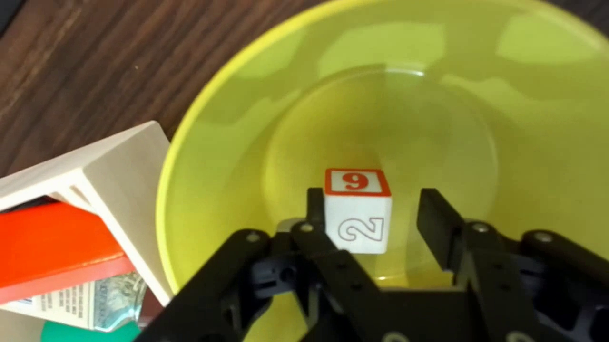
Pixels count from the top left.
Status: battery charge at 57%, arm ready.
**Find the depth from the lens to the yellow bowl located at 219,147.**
0.130 m.

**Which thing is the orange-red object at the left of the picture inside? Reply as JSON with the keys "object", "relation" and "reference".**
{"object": "orange-red object", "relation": "in", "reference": "white box"}

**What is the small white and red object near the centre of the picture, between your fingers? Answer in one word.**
Cube

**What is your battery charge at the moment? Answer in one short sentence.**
My battery charge is at 57%.

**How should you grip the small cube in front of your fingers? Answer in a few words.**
Gently, on two opposite sides.

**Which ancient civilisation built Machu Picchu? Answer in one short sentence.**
The Inca built Machu Picchu.

